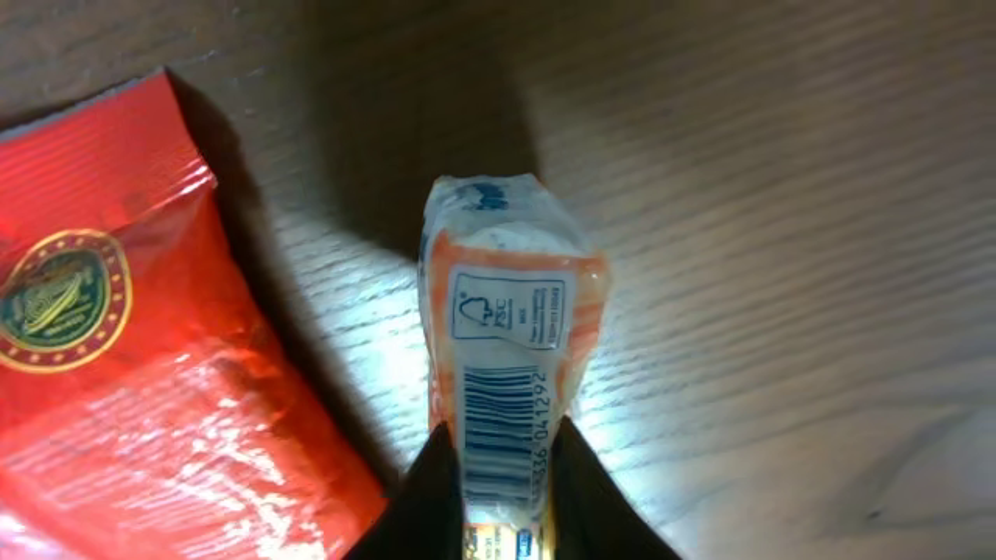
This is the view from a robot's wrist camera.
In camera terms, does the TCP go up or down to point at the small orange-and-white packet at x=511, y=318?
up

gap between jaw tips and the red packet at x=126, y=358?
~0.074 m

How far left or right of the fingertips is the small orange-and-white packet at x=511, y=318?
right 0.003 m

